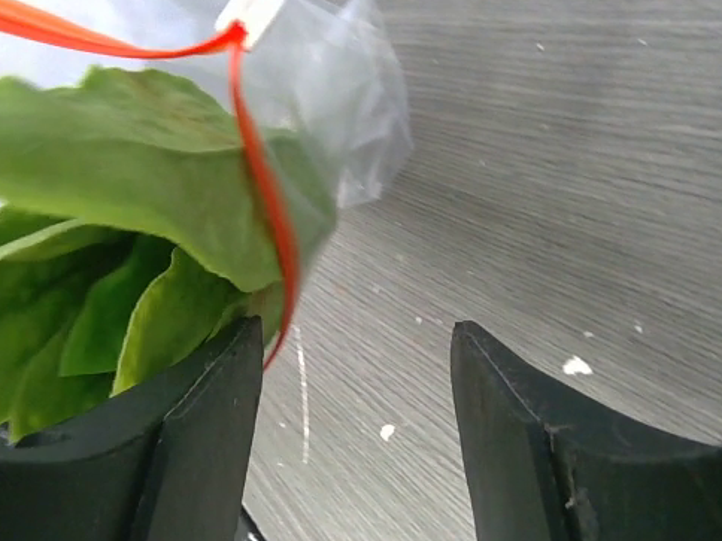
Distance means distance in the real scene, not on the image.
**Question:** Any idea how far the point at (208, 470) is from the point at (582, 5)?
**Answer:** 21.9 centimetres

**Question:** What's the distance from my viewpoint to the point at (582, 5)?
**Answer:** 22.6 centimetres

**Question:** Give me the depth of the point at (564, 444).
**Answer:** 7.1 centimetres

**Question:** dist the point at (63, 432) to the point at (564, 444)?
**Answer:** 6.5 centimetres

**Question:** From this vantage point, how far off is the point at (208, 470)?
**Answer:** 10.0 centimetres

